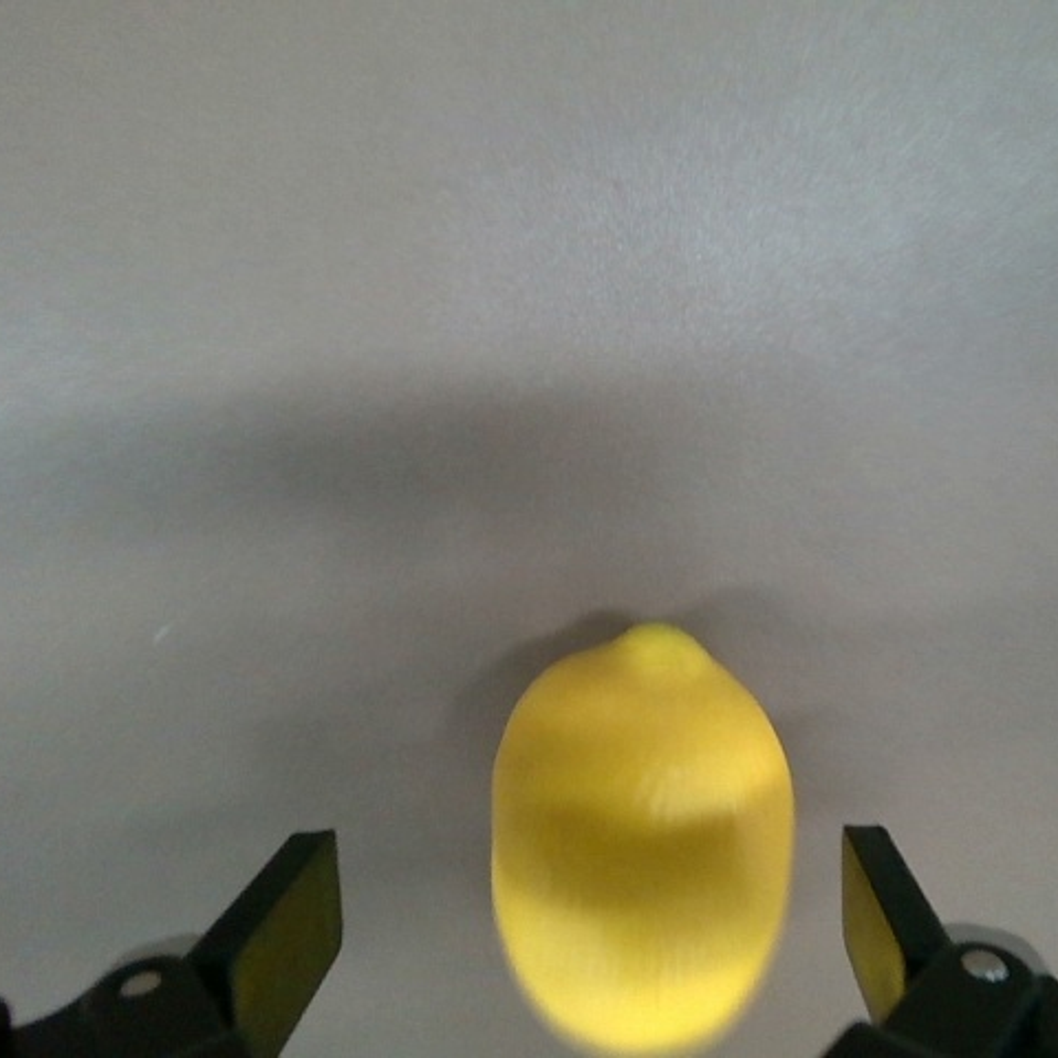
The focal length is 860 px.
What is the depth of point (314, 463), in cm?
20.1
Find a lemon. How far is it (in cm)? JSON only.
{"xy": [644, 787], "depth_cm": 16.2}
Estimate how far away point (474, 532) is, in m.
0.206
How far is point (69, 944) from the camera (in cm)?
22.8
